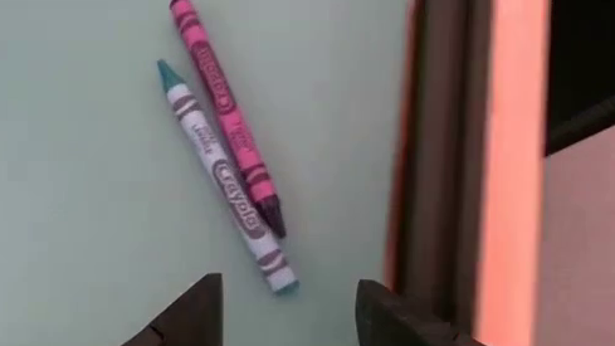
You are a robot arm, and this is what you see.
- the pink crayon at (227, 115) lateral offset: 0.02 m to the left
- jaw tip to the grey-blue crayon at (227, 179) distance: 0.05 m
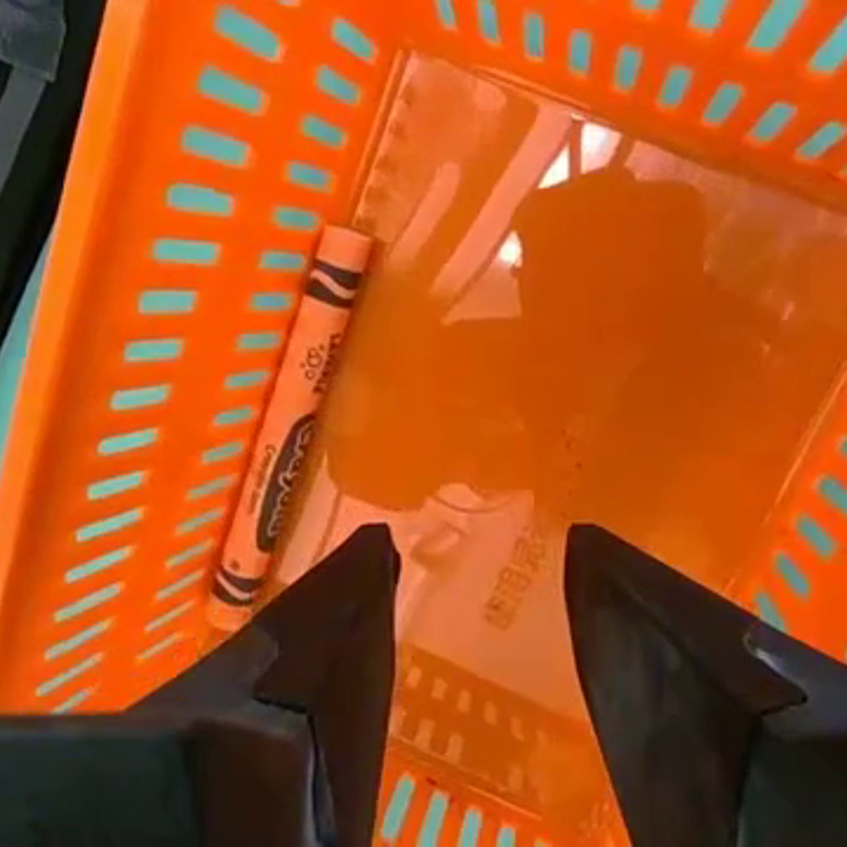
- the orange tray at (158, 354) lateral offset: 0.04 m to the left
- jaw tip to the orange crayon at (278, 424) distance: 0.05 m
